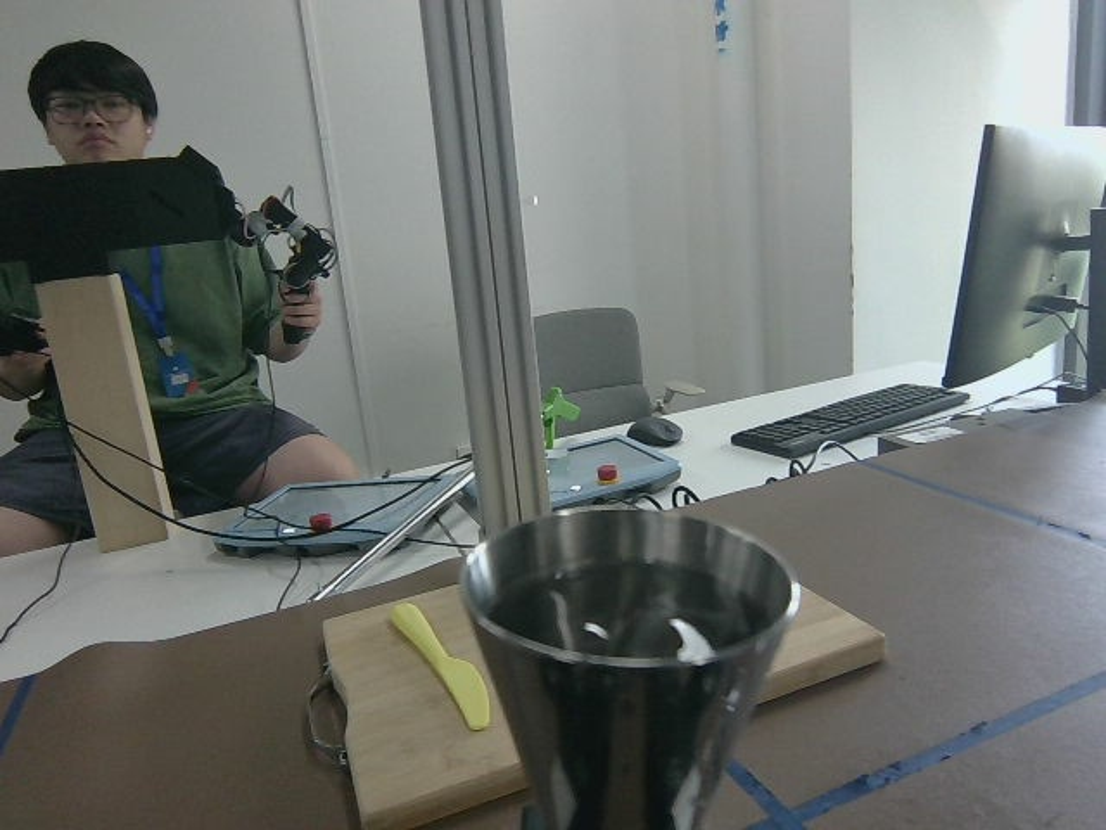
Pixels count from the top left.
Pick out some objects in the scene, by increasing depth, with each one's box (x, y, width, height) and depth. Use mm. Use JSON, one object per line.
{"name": "wooden cutting board", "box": [323, 586, 562, 244], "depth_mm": 443}
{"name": "yellow plastic knife", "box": [391, 603, 100, 128], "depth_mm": 502}
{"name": "wooden block", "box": [760, 588, 125, 114], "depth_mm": 512}
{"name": "computer monitor", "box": [942, 124, 164, 263], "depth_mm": 1056}
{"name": "wooden block", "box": [36, 275, 137, 277], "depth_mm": 1118}
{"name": "black keyboard", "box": [731, 384, 238, 74], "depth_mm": 1345}
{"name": "black computer mouse", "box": [627, 415, 56, 31], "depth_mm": 1410}
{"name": "blue badge", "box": [159, 351, 36, 47], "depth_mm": 1524}
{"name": "gray office chair", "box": [534, 308, 168, 128], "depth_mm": 2480}

